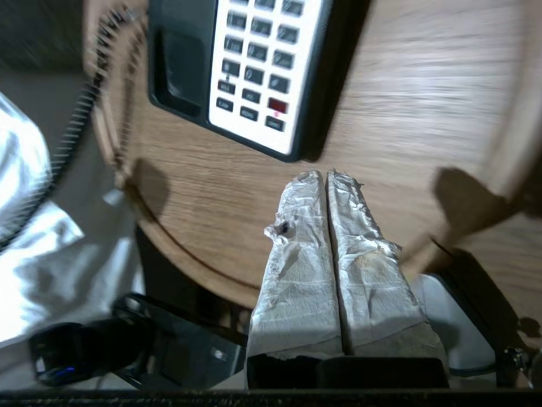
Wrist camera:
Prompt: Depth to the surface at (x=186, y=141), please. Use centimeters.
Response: About 32.5cm.

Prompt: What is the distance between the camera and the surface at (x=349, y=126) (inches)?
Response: 9.4in from the camera.

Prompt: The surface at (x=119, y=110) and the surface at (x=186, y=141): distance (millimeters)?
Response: My estimate is 91mm.

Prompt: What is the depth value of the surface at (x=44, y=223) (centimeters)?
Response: Somewhere near 60.7cm.

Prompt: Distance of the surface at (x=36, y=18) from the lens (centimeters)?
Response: About 56.2cm.

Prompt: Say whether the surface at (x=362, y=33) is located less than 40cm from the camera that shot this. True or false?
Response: True.

